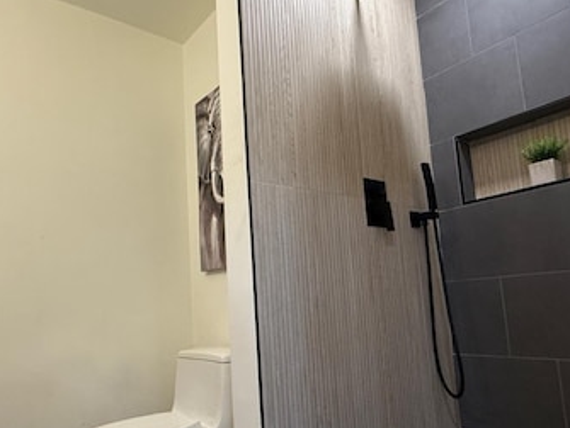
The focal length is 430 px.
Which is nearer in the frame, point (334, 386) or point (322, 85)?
point (334, 386)

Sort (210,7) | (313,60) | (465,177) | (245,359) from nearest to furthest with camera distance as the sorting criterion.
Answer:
(245,359), (313,60), (465,177), (210,7)

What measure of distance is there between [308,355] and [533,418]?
3.01 ft

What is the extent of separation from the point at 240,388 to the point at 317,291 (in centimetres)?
37

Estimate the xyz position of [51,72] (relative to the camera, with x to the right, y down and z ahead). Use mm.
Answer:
(-1117, -664, 2087)

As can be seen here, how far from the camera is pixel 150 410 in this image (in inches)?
78.8

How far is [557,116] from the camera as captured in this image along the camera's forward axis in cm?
170

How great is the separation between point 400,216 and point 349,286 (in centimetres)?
44

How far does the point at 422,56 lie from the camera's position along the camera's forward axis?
2.10 metres

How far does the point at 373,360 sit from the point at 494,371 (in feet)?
1.84

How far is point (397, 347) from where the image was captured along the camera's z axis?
1557mm

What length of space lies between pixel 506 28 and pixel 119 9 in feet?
5.88

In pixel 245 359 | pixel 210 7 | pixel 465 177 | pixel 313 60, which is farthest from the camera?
pixel 210 7

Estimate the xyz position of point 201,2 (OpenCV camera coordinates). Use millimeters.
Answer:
(-434, -1061, 2309)

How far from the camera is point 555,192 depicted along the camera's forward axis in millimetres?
1590

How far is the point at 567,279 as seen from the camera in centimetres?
152

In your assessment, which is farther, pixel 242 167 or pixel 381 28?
pixel 381 28

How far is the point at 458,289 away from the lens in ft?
5.99

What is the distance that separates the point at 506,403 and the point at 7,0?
2.74 metres

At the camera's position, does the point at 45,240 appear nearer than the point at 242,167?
No

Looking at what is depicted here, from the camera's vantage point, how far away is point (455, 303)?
1.83m

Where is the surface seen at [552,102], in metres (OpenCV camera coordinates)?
(0.94, -0.38, 1.64)

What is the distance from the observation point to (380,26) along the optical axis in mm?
1916
